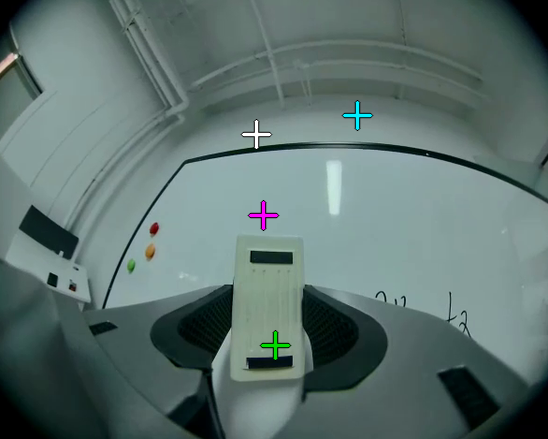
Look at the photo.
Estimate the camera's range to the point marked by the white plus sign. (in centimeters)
105.5 cm

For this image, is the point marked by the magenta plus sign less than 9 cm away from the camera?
no

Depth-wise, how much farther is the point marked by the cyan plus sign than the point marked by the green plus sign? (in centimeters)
83.1 cm

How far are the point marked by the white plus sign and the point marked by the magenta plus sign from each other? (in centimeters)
111.6 cm

